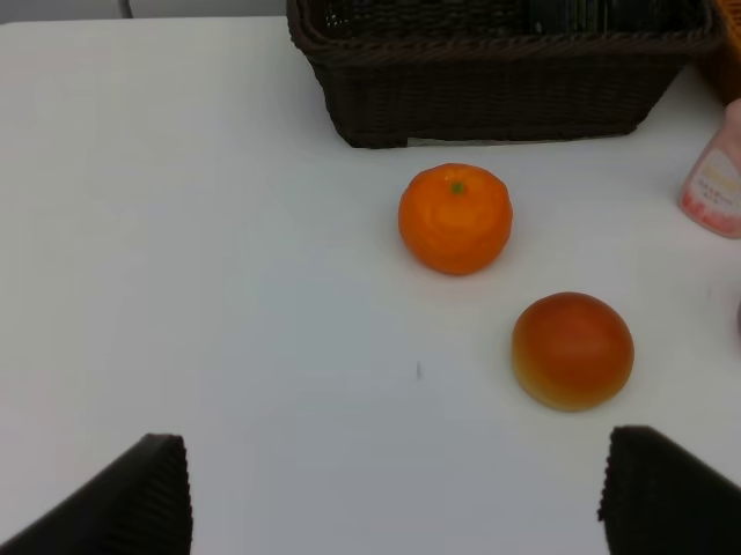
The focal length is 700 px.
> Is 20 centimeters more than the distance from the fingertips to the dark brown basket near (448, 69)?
No
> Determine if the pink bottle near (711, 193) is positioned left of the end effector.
No
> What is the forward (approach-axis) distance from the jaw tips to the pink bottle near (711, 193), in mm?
About 323 millimeters
